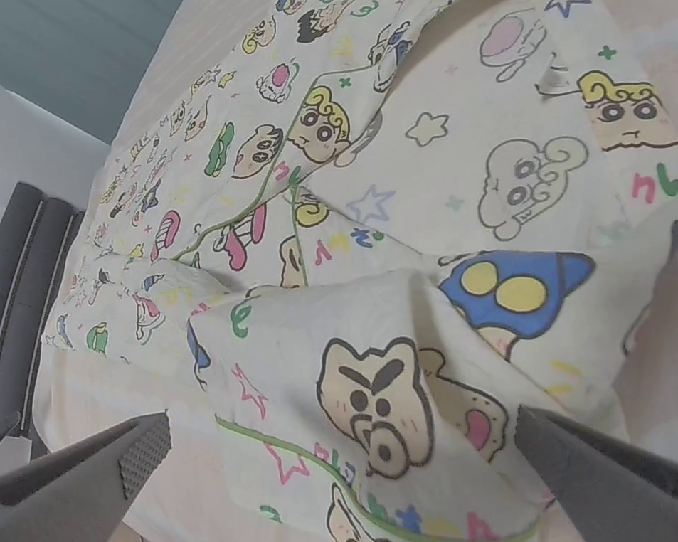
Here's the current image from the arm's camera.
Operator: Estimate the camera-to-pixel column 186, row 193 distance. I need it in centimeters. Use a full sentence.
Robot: From where the picture was taken, pixel column 186, row 193 is about 30.2 cm away.
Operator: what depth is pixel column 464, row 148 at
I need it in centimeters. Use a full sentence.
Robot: Seen from the camera, pixel column 464, row 148 lies at a depth of 15.5 cm.
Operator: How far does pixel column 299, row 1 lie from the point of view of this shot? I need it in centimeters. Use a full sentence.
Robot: Pixel column 299, row 1 sits 29.2 cm from the camera.
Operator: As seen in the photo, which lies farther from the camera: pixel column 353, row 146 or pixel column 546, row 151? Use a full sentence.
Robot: Checking pixel column 353, row 146 against pixel column 546, row 151, the farther from the camera turns out to be pixel column 353, row 146.
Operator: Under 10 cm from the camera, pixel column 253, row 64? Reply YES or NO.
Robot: NO
